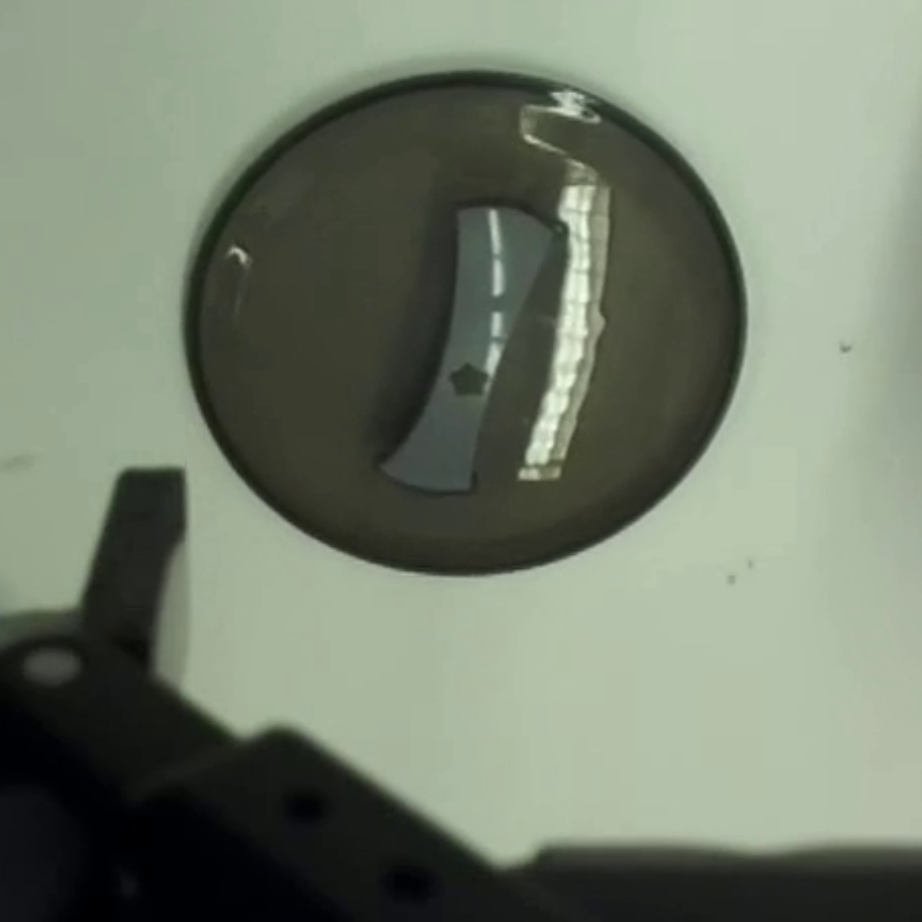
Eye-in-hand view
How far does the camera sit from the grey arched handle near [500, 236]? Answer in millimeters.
The grey arched handle near [500, 236] is at a depth of 296 mm.

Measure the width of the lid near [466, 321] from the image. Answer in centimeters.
The estimated width of the lid near [466, 321] is 11.4 cm.

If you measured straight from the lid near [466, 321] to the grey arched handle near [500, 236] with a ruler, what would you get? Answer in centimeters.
Measured in 3D, the distance from the lid near [466, 321] to the grey arched handle near [500, 236] is 2.0 cm.

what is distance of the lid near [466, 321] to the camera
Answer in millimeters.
The depth of the lid near [466, 321] is 304 mm.

